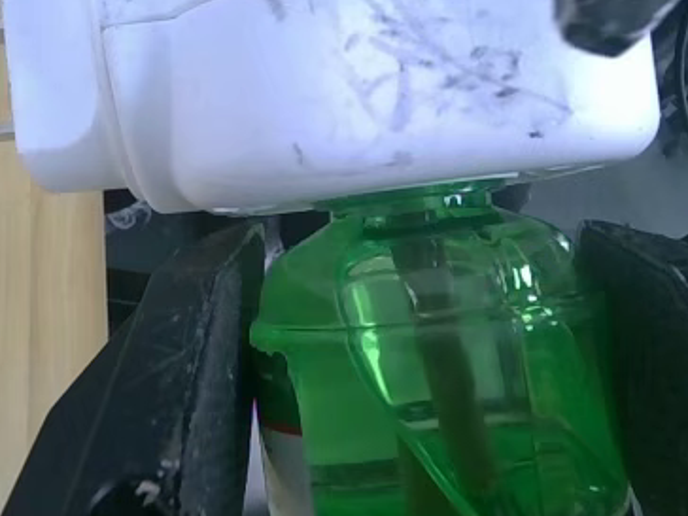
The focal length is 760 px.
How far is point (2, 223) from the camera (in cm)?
31.5
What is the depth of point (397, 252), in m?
0.07
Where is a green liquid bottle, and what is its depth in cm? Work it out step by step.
Position in the image: (437, 418)
Edges: (262, 412), (602, 361)
Size in the image = √((602 - 262)² + (412 - 361)²) = 344 px
True size ≈ 3.7 cm
Distance from the camera = focal length · true size / size in the image = 760 · 3.7 / 344 = 8.2 cm
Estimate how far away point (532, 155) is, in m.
0.07
